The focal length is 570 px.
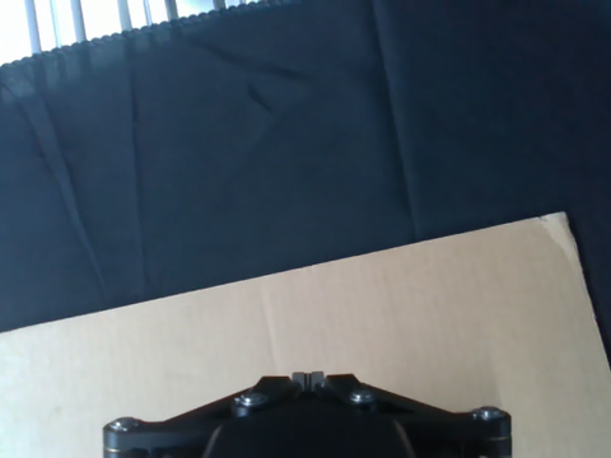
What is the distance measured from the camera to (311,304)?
42.6 cm

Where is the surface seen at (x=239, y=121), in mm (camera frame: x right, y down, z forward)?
(-52, -85, 454)

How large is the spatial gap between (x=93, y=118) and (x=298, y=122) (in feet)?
0.550

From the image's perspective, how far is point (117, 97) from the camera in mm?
470

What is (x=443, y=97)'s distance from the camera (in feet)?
1.428

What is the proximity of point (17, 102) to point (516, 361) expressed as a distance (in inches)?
17.33

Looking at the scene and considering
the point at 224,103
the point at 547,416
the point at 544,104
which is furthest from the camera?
the point at 224,103

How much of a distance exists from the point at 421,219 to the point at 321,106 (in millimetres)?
118

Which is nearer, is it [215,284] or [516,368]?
[516,368]

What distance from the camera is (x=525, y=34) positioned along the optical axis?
0.433 m

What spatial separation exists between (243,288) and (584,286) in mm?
245

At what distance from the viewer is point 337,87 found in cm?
44.8

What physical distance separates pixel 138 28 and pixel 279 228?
20.5 centimetres

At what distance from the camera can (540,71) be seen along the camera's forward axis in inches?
16.84

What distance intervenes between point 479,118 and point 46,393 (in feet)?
1.274

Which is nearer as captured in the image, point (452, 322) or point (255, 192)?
point (452, 322)

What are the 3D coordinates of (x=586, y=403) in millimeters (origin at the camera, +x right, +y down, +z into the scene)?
(192, 120, 392)

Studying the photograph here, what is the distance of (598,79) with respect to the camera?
42.1 cm

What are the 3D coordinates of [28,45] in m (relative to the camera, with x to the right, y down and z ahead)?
(-0.231, -0.154, 0.486)

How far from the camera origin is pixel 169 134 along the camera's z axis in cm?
46.1

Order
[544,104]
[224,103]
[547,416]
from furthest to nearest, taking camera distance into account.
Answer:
[224,103], [544,104], [547,416]

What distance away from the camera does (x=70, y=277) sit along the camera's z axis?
45.6 centimetres
